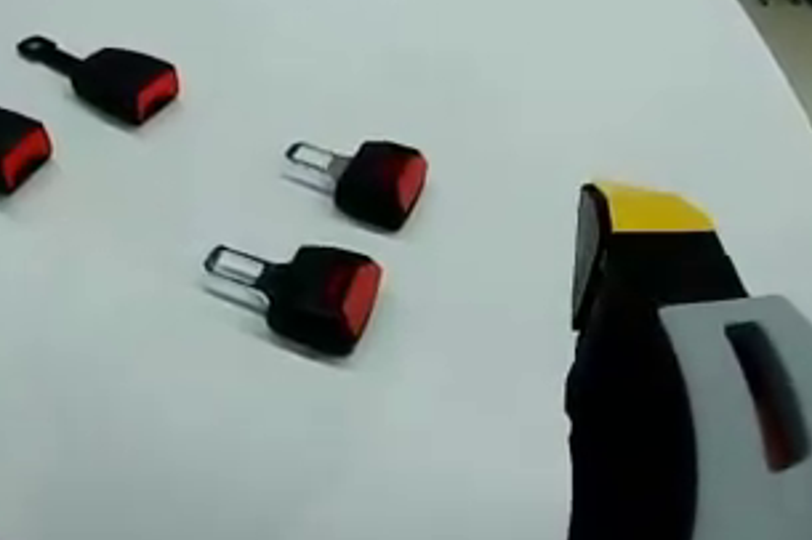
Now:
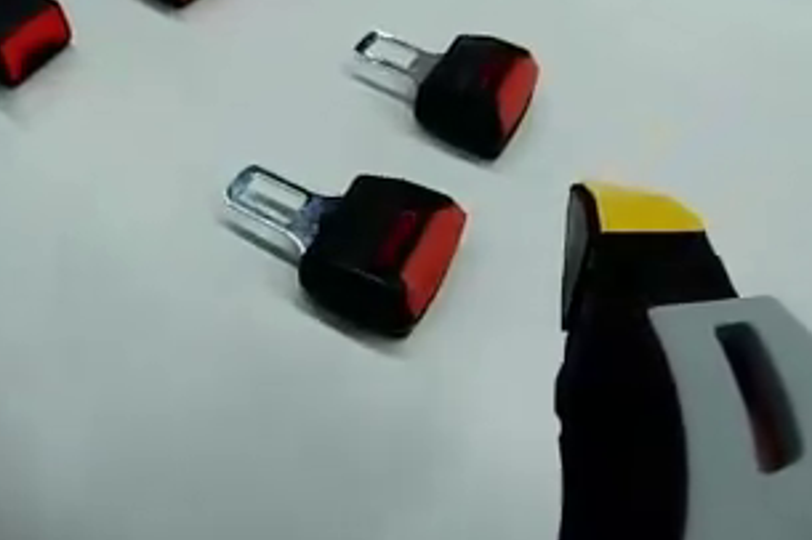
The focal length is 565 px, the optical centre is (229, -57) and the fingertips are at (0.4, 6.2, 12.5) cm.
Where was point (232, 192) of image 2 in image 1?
[208, 265]
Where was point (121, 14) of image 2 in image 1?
[87, 131]
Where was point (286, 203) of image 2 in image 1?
[248, 271]
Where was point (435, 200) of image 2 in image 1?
[358, 260]
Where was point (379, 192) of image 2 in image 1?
[317, 257]
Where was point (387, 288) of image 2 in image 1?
[332, 321]
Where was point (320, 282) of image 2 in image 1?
[284, 323]
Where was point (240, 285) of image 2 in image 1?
[217, 332]
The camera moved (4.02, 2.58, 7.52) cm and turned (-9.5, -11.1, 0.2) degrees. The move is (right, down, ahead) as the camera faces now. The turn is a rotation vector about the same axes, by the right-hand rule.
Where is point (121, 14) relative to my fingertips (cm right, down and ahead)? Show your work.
Same point in image 1: (87, 131)
Lens distortion: too large to triangulate
Depth ≈ 33.3 cm
Right of the camera ≈ -6.5 cm
Down from the camera ≈ 4.3 cm
Offset = (right, down, depth) − fingertips = (-6.5, 4.3, 33.3) − (0.4, 6.2, 12.5) = (-6.9, -1.9, 20.8) cm
Between the fingers? no
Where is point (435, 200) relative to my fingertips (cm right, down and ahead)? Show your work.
Same point in image 1: (358, 260)
Lens distortion: too large to triangulate
Depth ≈ 17.7 cm
Right of the camera ≈ 7.3 cm
Down from the camera ≈ 9.2 cm
Offset = (right, down, depth) − fingertips = (7.3, 9.2, 17.7) − (0.4, 6.2, 12.5) = (6.9, 3.0, 5.2) cm
Between the fingers? no
